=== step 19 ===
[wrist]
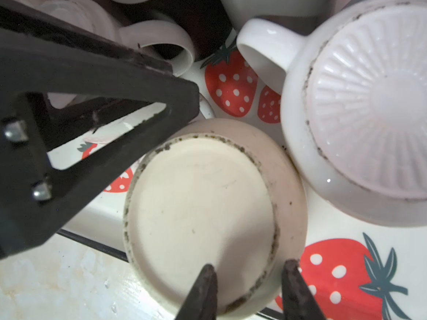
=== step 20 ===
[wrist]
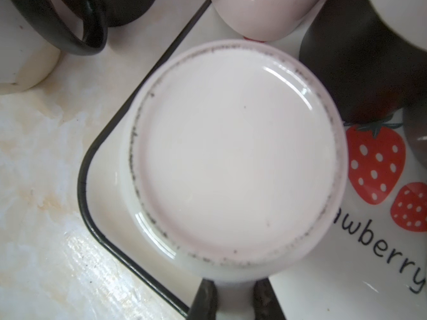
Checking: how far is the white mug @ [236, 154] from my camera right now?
72 mm.
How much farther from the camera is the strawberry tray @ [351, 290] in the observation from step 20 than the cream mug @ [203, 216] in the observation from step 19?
42 mm.
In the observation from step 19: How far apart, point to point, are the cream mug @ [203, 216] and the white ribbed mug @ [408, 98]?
92 mm.
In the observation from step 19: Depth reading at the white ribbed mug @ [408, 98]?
94 mm.
